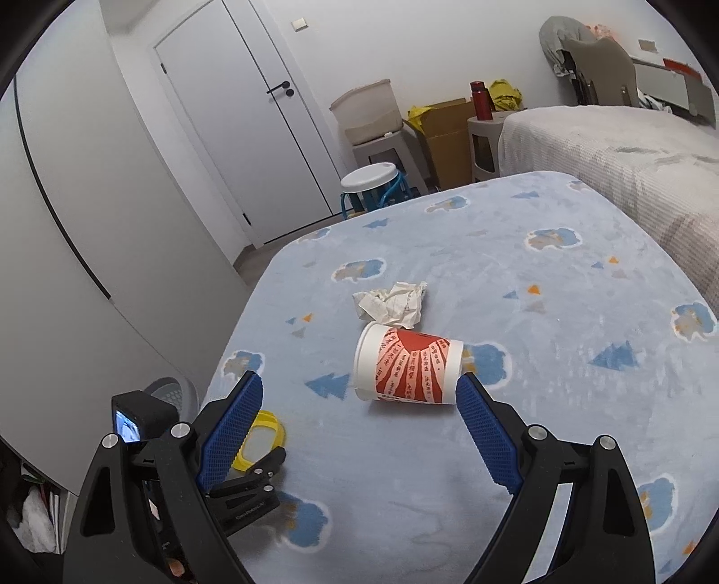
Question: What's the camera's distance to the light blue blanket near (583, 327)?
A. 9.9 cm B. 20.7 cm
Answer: B.

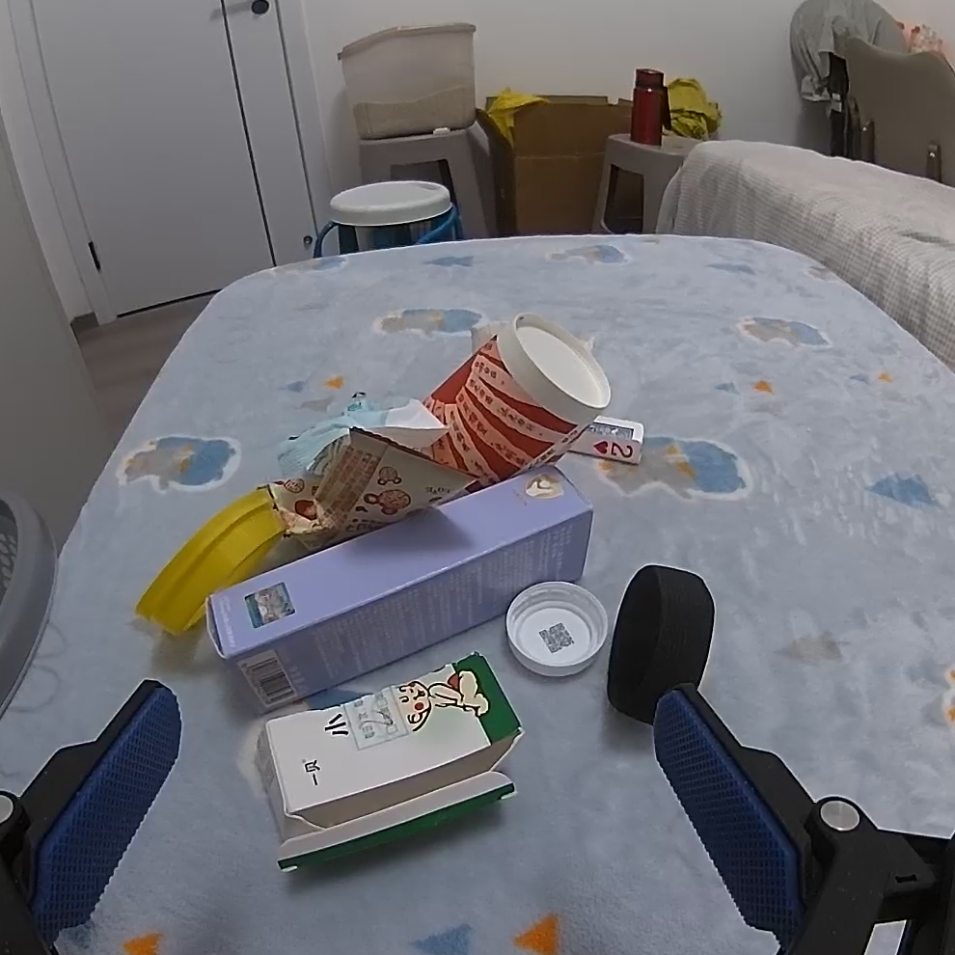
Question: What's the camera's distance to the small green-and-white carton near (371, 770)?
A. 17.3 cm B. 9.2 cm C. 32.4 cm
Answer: A.

